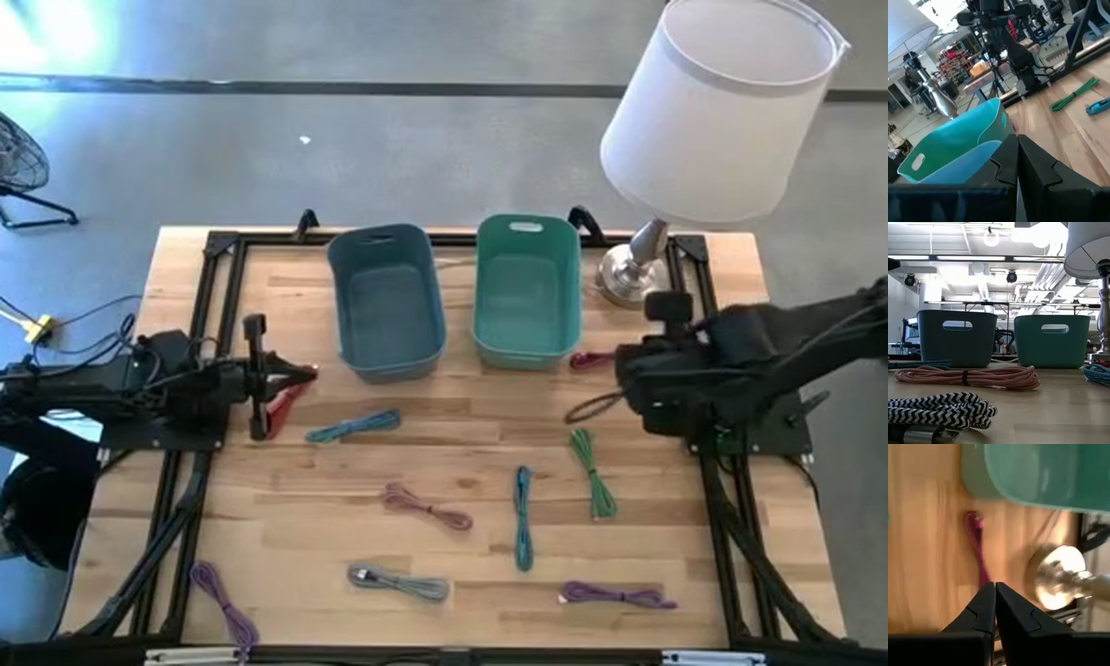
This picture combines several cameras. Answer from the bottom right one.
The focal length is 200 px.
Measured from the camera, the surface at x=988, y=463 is 20.0 cm away.
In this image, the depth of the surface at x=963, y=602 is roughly 34.3 cm.
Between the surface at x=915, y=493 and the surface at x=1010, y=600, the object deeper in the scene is the surface at x=915, y=493.
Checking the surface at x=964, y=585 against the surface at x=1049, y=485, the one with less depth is the surface at x=964, y=585.
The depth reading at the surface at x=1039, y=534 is 40.6 cm.
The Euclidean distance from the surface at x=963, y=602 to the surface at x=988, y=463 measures 23.1 cm.
